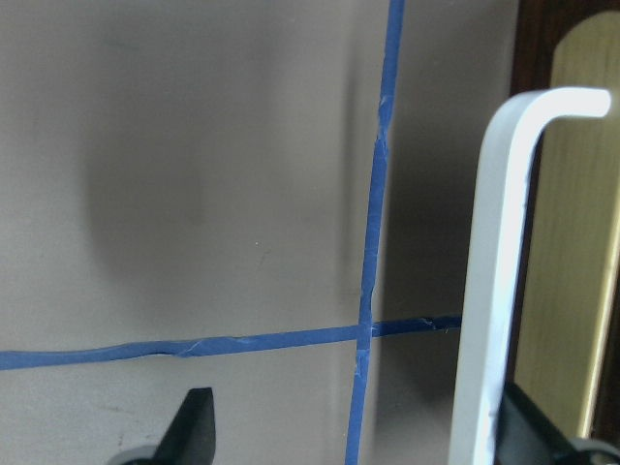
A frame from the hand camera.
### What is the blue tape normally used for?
It is normally used to mark out lines or areas on a surface.

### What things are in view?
A curved white handle, a gold-coloured panel with a dark brown edge, blue tape lines on a grey surface, and dark gripper fingers.

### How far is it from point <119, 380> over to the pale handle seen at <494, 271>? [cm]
20.6

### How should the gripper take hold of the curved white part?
Close the fingers on either side of its long straight section.

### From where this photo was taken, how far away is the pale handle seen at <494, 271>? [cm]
14.6

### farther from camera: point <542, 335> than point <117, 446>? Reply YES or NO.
NO.

